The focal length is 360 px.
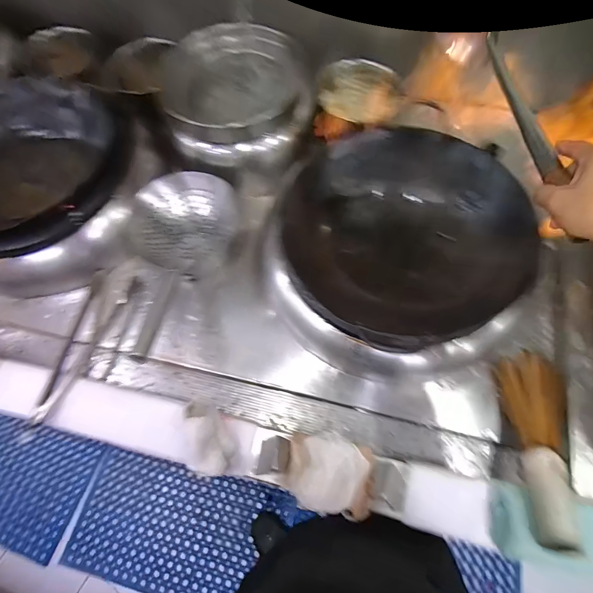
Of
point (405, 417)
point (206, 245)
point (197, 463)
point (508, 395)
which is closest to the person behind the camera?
point (197, 463)

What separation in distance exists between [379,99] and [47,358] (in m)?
0.906

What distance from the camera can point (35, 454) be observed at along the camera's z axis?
139.2 centimetres

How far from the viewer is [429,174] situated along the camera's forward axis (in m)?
0.727

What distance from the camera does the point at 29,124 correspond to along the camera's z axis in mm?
816

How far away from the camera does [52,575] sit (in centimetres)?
124.5

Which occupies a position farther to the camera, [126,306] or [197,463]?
[126,306]

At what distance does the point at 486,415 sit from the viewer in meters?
0.663

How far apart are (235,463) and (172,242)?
0.466 meters

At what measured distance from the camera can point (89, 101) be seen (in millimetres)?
794

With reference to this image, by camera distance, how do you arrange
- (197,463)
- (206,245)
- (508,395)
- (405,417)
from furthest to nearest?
(206,245), (405,417), (508,395), (197,463)

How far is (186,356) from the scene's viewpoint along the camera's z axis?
71.8cm

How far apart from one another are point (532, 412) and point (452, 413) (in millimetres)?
132

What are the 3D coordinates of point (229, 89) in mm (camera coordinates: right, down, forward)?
(-166, -515, 886)

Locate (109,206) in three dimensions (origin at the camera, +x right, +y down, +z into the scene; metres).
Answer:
(-0.406, -0.196, 0.773)

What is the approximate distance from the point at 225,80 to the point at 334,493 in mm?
923

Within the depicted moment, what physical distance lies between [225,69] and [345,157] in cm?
38.7

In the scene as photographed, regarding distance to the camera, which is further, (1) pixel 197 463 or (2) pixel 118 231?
(2) pixel 118 231

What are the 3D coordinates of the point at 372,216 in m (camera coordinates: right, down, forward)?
(0.165, -0.173, 0.768)

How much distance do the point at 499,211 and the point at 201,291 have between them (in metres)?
0.629

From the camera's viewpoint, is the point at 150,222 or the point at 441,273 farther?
the point at 150,222

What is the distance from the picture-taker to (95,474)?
134.4 cm

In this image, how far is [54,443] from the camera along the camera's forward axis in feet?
4.477
